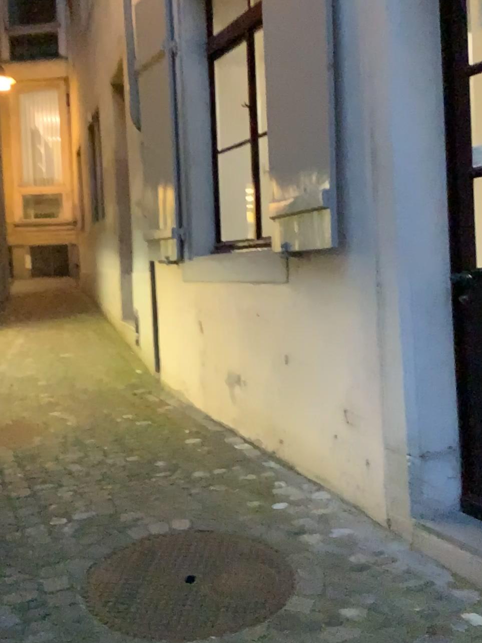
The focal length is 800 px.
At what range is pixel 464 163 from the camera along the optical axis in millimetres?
2970

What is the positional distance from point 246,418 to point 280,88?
5.85ft

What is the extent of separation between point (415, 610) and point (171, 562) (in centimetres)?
89

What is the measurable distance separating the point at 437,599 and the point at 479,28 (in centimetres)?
222

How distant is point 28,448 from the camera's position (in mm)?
4239

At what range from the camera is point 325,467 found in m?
3.57

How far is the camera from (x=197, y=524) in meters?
3.26

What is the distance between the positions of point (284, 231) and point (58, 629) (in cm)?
186

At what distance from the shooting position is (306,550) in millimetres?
3000

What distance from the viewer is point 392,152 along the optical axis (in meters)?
2.93

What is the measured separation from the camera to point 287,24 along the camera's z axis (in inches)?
137

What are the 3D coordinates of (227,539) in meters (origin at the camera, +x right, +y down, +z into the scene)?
(-0.05, 0.84, 3.12)

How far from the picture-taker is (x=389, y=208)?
9.72 feet

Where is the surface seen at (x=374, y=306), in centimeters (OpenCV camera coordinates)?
(50, -6, 303)

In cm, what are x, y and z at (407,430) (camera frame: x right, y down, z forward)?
(63, 41, 307)

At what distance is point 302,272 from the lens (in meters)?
3.57
